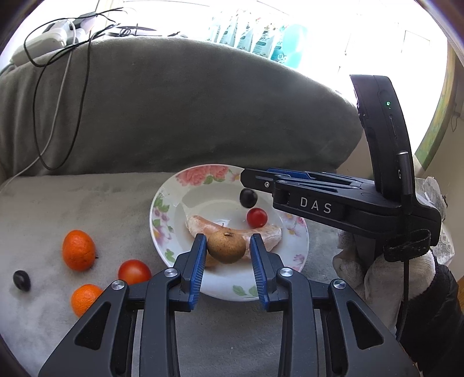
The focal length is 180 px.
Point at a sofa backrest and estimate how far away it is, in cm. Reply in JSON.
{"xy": [173, 110], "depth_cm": 21.6}
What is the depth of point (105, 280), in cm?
12.5
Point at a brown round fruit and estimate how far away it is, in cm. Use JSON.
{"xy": [226, 246], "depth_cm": 11.4}
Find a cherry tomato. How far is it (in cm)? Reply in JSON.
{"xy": [256, 218], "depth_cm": 20.8}
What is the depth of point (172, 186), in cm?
20.0
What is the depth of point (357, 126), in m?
0.33
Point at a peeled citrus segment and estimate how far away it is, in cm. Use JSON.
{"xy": [269, 234], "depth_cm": 18.4}
